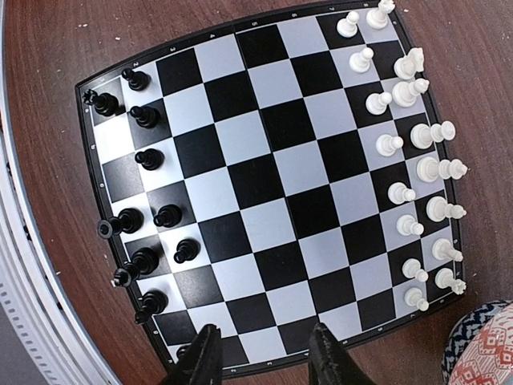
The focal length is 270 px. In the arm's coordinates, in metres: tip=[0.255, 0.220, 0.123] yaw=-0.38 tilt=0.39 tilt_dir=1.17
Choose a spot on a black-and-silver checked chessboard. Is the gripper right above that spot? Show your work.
Black-and-silver checked chessboard: pixel (278, 180)
Going straight down, the gripper lands at: (263, 264)
Offset right in the picture ≈ 0.011 m
Offset up in the picture ≈ 0.059 m
Picture right, in the arm's axes = (cos(yaw), sin(yaw)) = (cos(-0.38), sin(-0.38)) = (0.929, -0.371)
Picture up, in the arm's axes = (-sin(yaw), cos(yaw)) = (0.371, 0.929)
Move = offset right × picture right + offset up × picture up = 0.011 × (0.929, -0.371) + 0.059 × (0.371, 0.929) = (0.032, 0.051) m
New position = tip + move = (0.255, 0.220) + (0.032, 0.051) = (0.287, 0.271) m
Length of the move = √(0.032² + 0.051²) = 0.060 m
Lined up (within 0.02 m)? 0.060 ≥ 0.02, so no
